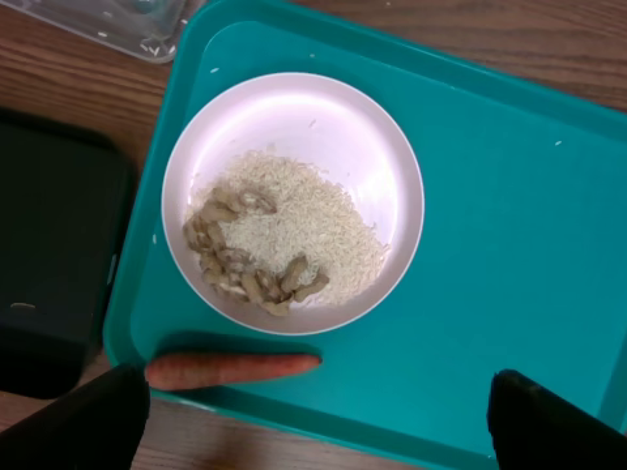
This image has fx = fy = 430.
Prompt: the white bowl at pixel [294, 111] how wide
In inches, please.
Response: 7.3 inches.

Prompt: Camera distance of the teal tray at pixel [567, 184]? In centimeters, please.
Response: 32.9 centimeters.

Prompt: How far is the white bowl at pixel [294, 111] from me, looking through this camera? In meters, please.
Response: 0.308 meters.

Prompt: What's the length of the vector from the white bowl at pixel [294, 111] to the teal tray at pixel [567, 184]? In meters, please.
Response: 0.218 meters.

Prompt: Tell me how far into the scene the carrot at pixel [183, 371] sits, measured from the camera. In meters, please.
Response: 0.299 meters.

